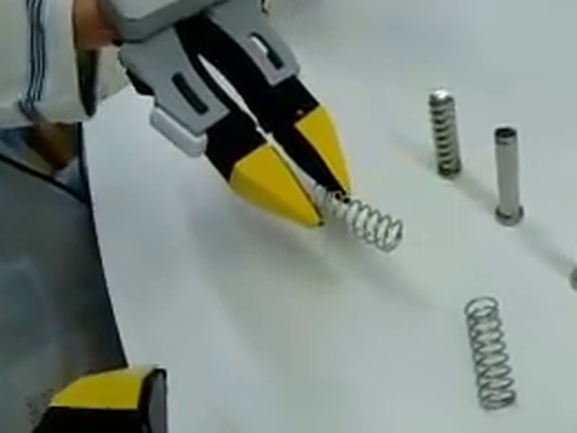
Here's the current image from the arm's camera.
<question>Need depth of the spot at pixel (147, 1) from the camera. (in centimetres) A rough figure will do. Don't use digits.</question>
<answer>nineteen centimetres</answer>
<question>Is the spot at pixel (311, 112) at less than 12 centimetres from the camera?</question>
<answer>no</answer>
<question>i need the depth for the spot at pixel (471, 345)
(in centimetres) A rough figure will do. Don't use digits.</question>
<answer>twenty centimetres</answer>
